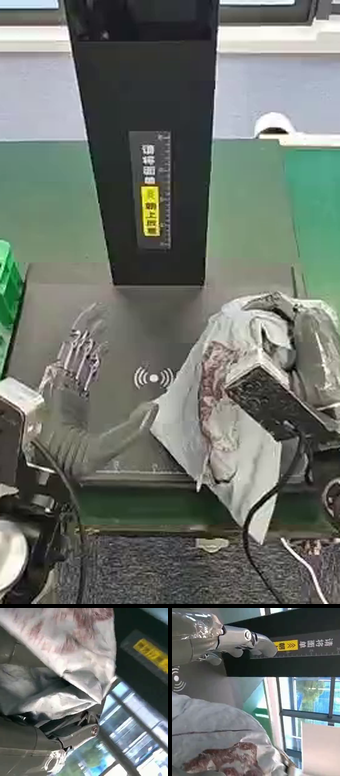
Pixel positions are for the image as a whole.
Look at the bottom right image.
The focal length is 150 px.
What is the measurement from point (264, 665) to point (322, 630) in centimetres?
14.3

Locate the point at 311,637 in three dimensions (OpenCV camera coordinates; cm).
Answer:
(10.7, -10.7, 30.5)

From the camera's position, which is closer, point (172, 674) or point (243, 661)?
point (172, 674)

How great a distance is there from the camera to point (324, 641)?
30.0cm

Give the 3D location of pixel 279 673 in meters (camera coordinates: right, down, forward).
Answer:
(0.055, -0.045, 0.372)

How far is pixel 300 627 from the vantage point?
0.305 m

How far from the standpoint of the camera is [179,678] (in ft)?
0.974

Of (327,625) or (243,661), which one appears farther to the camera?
(243,661)

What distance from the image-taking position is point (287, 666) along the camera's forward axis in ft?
1.163

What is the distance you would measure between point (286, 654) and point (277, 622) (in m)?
0.069

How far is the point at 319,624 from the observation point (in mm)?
289

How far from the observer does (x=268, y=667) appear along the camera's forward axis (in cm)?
37.7

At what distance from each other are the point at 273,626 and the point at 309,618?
0.235ft

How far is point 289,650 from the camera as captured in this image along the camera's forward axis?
0.335 meters

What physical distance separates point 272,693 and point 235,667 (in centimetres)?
247.8

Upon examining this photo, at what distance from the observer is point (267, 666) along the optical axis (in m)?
0.377
